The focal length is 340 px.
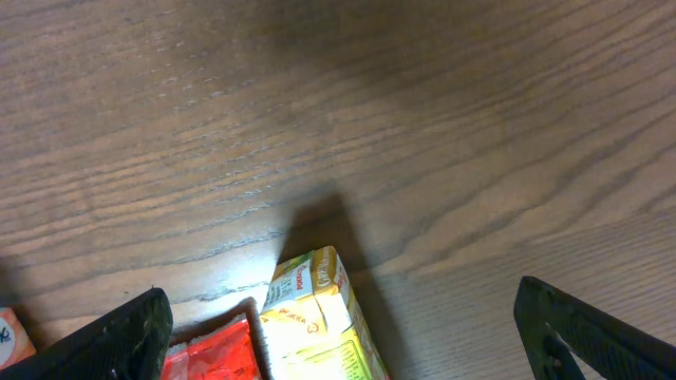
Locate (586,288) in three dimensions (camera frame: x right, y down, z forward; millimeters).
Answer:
(159, 63, 214)

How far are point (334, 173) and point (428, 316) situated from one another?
0.11 metres

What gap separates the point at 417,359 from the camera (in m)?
0.22

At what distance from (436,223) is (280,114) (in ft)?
0.36

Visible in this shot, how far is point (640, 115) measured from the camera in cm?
19.9

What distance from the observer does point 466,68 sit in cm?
19.1

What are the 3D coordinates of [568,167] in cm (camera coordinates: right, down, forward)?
(13.9, -1.3, 20.2)

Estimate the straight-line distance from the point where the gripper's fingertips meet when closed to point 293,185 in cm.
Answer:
11.1

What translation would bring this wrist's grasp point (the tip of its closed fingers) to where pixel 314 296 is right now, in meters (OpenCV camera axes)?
(-0.009, 0.012, 0.054)

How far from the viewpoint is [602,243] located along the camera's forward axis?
21.0 centimetres

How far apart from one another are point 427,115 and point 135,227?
0.589 feet

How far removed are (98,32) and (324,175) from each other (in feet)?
0.47

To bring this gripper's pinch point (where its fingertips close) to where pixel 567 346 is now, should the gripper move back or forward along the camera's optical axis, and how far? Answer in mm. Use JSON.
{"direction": "back", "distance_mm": 19}

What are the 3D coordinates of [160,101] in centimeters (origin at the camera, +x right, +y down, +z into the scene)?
(-9.6, -4.8, 18.7)

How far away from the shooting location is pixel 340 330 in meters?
0.15

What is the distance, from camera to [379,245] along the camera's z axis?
0.20 meters

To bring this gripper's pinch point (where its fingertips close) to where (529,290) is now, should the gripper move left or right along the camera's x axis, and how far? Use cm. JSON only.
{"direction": "right", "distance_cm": 5.1}

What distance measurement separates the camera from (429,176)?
0.20m

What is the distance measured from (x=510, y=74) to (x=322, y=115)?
0.11 metres

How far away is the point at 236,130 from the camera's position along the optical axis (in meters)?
0.19

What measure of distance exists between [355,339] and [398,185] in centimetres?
8.8

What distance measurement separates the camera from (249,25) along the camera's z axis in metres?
0.18
